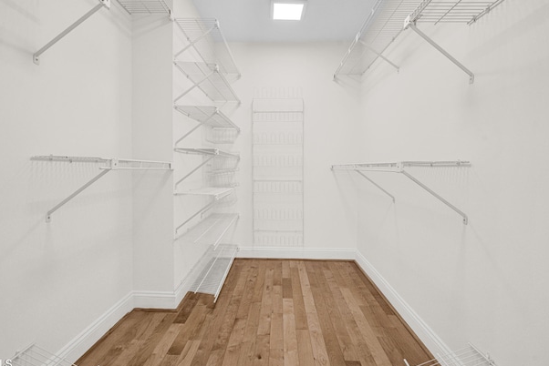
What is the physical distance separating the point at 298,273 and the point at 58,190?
7.39 ft

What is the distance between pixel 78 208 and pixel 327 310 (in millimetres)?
1835

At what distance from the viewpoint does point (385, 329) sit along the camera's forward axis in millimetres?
1943

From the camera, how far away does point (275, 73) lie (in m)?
3.41

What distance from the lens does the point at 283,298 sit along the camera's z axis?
2.40 metres

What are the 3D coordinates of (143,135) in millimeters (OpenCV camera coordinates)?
(-978, -357, 2120)

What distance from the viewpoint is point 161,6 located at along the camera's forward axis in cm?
201

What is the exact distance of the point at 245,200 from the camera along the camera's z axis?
3441mm

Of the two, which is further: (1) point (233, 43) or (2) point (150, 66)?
(1) point (233, 43)

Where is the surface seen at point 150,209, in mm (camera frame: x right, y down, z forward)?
(-936, 203, 2123)

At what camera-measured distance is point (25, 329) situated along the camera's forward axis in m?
1.24

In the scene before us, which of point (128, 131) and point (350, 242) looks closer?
point (128, 131)

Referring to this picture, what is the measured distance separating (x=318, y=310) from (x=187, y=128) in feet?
6.04

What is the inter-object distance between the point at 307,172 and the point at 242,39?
5.72 feet

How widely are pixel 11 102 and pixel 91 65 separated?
2.04 ft

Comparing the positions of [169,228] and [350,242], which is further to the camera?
[350,242]

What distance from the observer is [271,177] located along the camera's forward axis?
343 cm

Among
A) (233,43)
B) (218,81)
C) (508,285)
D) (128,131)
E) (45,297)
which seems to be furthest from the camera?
(233,43)

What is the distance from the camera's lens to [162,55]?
2.09m

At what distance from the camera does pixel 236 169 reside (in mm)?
3400

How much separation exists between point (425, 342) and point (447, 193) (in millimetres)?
964

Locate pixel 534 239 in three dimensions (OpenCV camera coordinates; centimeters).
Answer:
(95, 21, 103)

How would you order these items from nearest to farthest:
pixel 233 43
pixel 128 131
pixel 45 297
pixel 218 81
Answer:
pixel 45 297 < pixel 128 131 < pixel 218 81 < pixel 233 43
